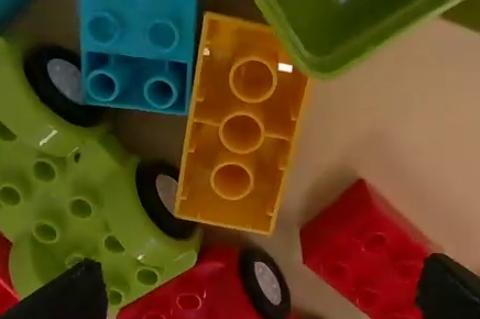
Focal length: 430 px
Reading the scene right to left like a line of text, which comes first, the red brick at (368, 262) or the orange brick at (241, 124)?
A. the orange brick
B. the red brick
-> B. the red brick
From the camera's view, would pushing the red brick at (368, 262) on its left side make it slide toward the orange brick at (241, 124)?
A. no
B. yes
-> A. no
